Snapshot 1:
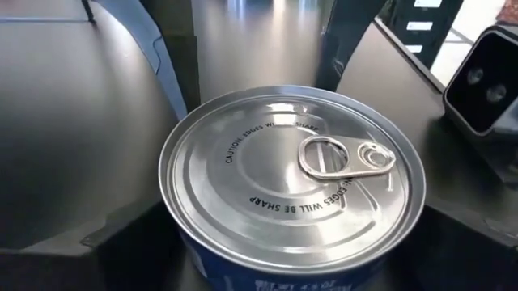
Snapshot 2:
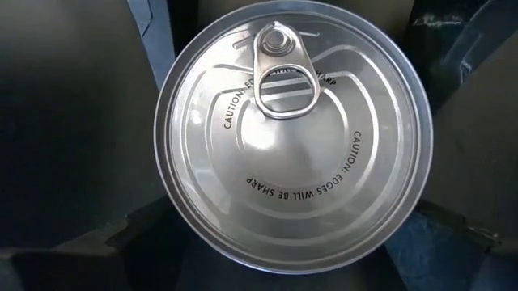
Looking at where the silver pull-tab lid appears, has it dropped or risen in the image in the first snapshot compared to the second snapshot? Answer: dropped
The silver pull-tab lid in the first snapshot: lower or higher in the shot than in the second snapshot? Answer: lower
